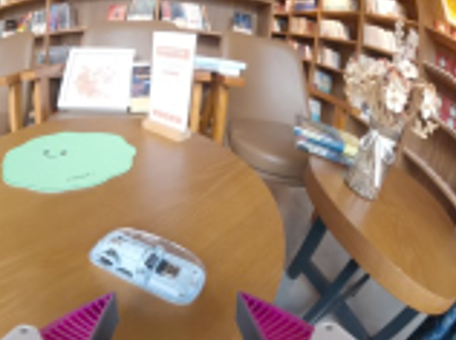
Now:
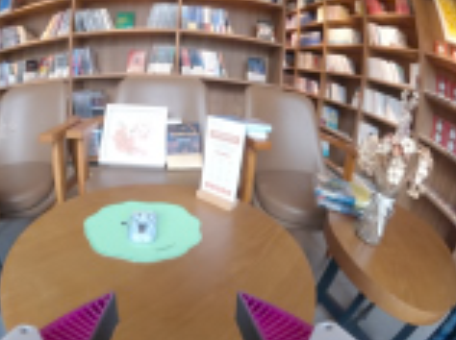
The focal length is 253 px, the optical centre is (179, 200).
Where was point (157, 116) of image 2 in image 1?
[122, 59]
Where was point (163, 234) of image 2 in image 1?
[83, 162]
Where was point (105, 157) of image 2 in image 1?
[65, 101]
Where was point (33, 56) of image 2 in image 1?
[12, 16]
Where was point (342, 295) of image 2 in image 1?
[327, 265]
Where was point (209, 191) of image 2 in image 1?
[157, 120]
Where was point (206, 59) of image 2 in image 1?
[188, 11]
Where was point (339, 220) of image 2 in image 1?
[323, 167]
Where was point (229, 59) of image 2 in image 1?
[214, 13]
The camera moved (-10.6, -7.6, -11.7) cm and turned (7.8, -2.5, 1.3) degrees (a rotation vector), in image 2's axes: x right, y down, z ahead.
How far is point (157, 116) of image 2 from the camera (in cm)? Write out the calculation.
Same point in image 1: (122, 59)
Lens distortion: too large to triangulate
Depth by eye ≈ 112.7 cm
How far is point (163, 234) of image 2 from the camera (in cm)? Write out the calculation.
Same point in image 1: (83, 162)
Lens distortion: too large to triangulate
Depth by eye ≈ 52.7 cm
